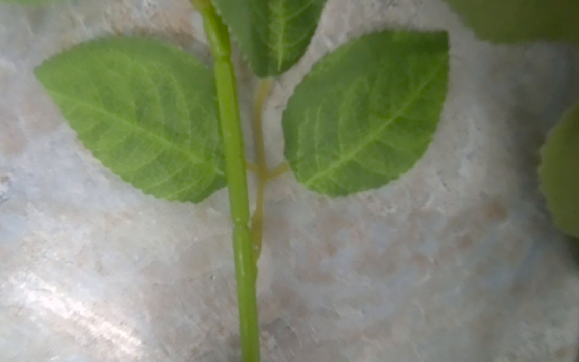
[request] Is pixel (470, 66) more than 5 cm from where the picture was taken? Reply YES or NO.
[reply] YES
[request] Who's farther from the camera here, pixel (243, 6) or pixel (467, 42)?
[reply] pixel (467, 42)
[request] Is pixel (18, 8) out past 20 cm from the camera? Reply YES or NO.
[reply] NO
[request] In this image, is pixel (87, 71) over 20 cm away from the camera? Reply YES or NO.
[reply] NO
